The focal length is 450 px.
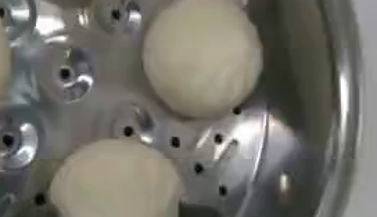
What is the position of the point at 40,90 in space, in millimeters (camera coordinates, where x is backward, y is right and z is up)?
(-247, -83, 10)

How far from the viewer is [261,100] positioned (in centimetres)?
30.3

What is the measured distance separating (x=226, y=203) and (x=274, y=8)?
124 mm

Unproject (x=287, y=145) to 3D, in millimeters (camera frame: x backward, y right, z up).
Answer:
(-284, 57, -22)

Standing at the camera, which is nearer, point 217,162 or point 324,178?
point 324,178

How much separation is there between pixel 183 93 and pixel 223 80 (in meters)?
0.023

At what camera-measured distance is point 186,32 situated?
25.7cm

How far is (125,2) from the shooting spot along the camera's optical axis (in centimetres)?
27.8

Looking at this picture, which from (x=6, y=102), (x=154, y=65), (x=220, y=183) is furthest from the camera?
(x=220, y=183)

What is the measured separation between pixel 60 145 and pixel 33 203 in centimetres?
3.5

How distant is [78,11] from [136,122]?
75mm

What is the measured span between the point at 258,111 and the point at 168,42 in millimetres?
81

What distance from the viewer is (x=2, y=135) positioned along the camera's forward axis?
0.764 feet

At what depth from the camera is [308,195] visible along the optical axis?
0.253 m

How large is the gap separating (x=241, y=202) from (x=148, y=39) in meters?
0.117

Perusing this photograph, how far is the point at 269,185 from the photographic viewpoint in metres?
0.285

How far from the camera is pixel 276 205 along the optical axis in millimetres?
271

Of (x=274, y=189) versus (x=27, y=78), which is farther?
(x=274, y=189)

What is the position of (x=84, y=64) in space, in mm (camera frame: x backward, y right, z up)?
(-261, -62, 26)

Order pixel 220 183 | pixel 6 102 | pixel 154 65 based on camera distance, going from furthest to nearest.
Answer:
pixel 220 183 > pixel 154 65 > pixel 6 102

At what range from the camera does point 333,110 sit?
0.266 m

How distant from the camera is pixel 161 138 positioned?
0.278 m
